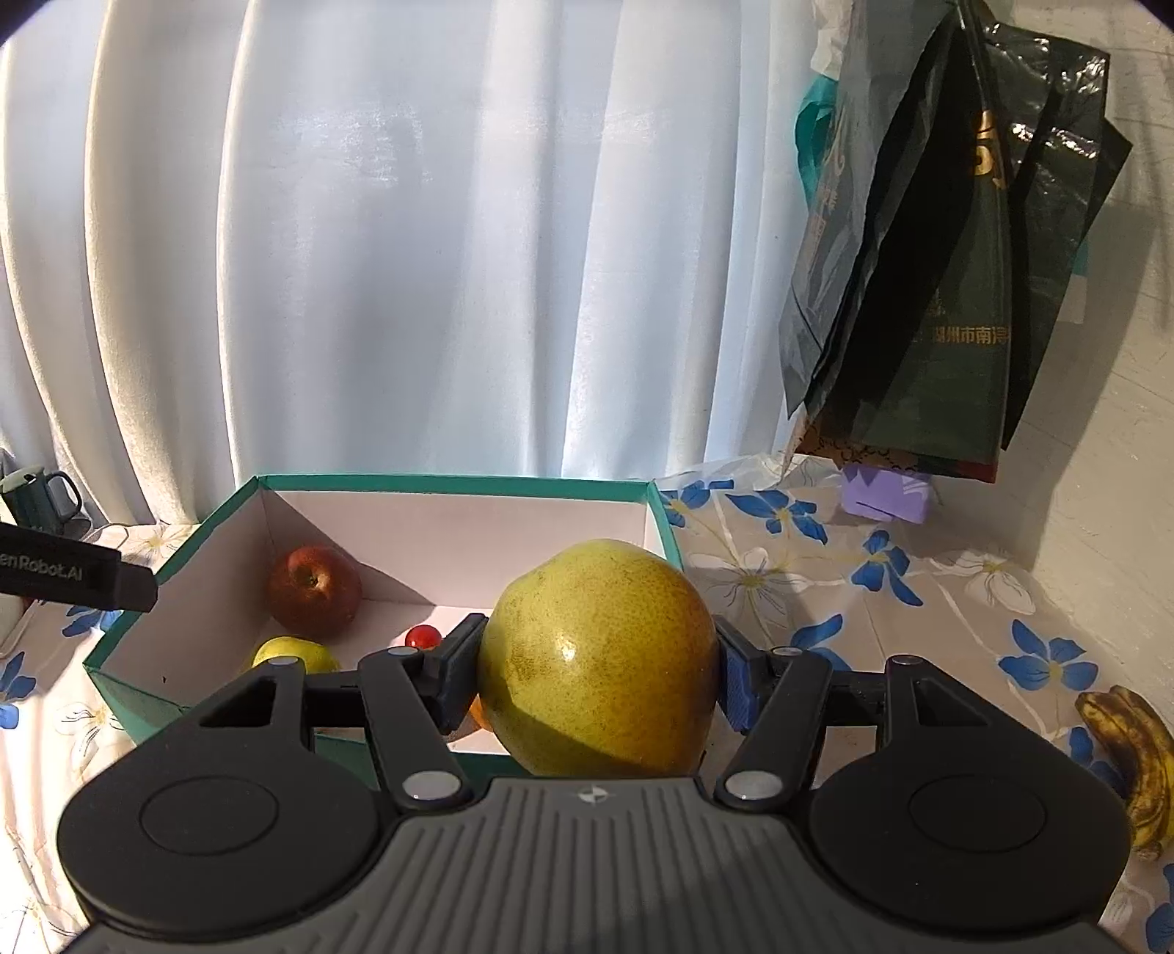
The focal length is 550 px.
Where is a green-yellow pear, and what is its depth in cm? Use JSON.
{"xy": [596, 664], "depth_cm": 9.8}
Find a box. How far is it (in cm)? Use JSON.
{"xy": [438, 548], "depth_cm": 36.8}
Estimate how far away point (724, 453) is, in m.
0.596
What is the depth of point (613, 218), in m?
0.451
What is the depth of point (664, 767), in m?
0.098
